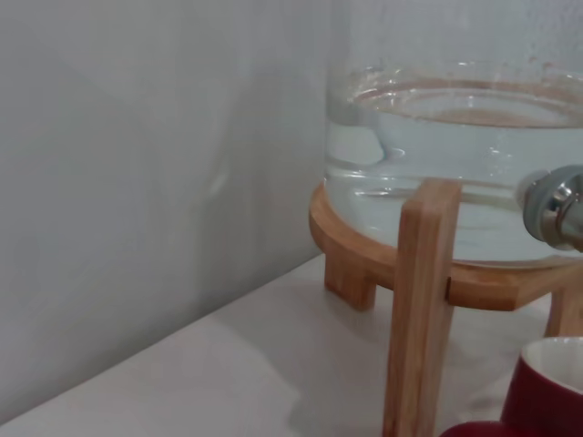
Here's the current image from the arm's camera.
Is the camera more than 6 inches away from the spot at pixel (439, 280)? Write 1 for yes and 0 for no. 1
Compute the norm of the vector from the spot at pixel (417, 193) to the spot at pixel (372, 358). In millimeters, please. Approx. 162 millimeters
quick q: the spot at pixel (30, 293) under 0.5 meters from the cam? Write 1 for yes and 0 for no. 1
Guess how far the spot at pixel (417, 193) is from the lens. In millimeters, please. Approx. 198 millimeters
